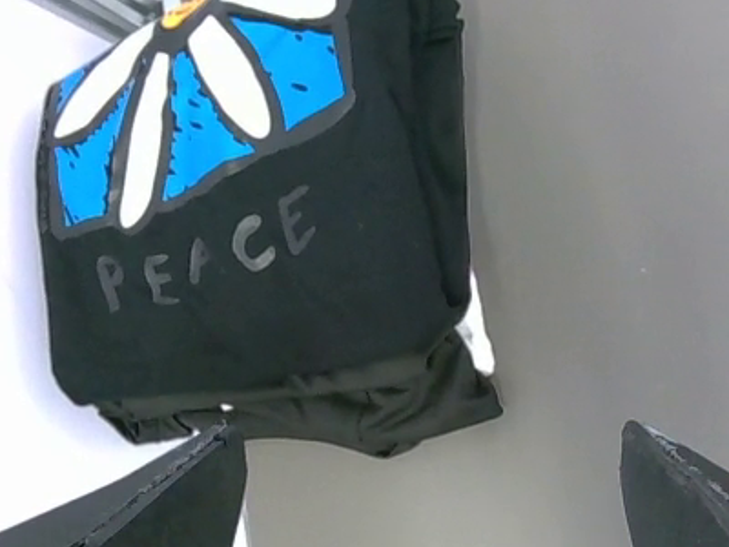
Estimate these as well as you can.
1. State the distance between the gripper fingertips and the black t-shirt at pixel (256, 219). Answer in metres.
Around 0.204 metres, I'd say.
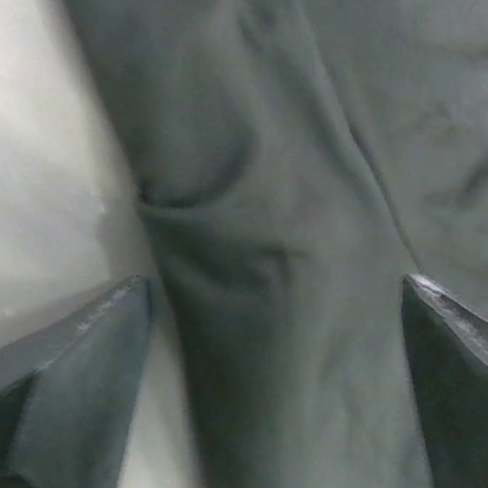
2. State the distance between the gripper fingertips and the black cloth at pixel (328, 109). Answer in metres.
Around 0.065 metres, I'd say.
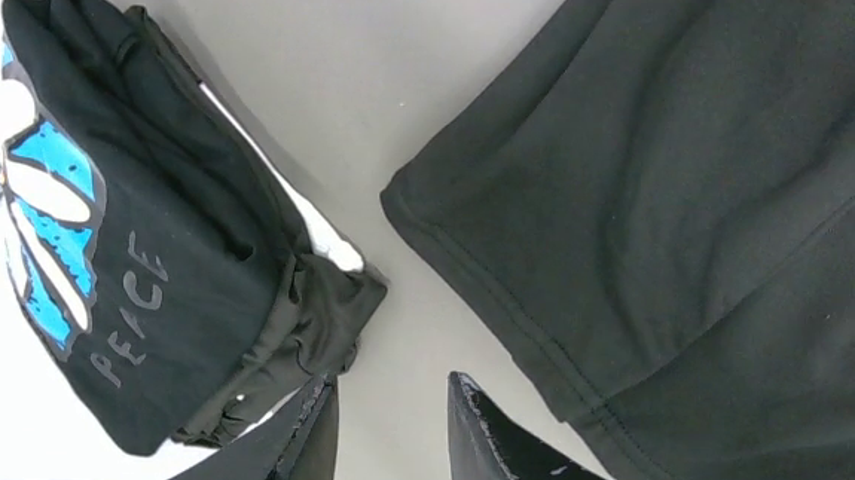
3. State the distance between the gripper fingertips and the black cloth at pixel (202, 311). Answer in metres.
Around 0.196 metres, I'd say.
